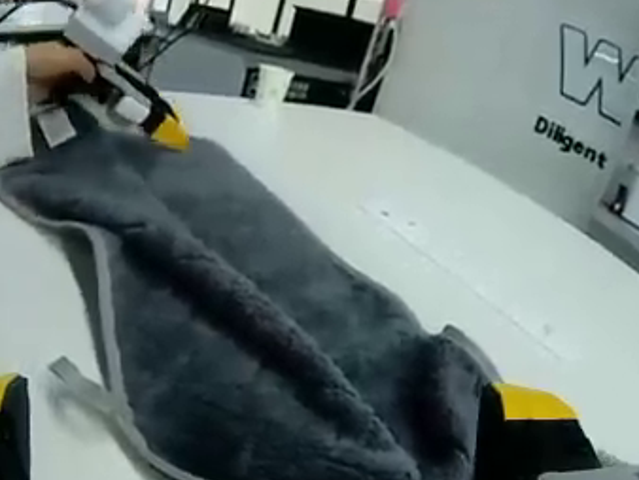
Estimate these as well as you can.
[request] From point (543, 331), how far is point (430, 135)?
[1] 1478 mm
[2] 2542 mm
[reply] [2]
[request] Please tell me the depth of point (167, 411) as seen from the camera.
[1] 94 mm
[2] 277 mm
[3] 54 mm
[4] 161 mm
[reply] [4]
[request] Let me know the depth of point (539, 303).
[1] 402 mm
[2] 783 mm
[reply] [1]
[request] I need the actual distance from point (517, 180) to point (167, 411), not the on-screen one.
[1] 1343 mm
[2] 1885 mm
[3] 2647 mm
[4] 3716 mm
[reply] [3]
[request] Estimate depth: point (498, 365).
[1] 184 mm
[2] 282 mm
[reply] [2]
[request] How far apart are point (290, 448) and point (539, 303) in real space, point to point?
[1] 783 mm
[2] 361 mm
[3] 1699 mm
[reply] [2]
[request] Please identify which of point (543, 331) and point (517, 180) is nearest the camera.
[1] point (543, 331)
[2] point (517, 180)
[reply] [1]
